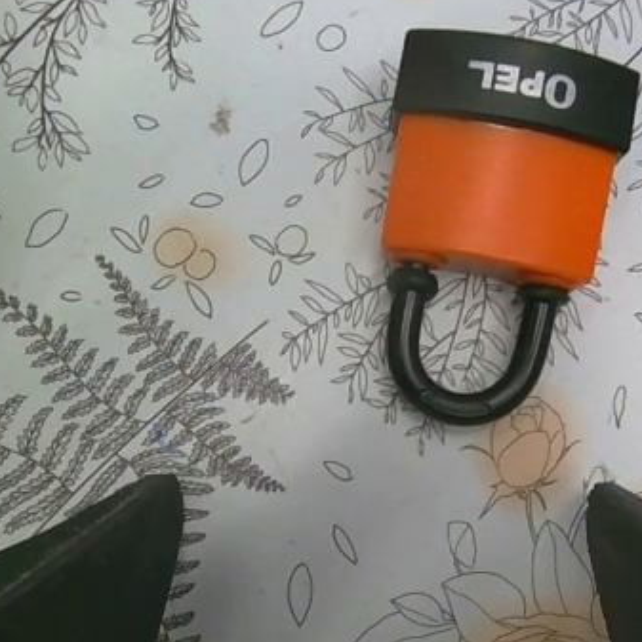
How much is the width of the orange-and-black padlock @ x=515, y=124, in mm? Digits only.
40
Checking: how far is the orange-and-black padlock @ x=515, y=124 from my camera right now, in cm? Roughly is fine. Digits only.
14
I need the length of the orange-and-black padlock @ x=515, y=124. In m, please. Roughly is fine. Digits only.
0.07
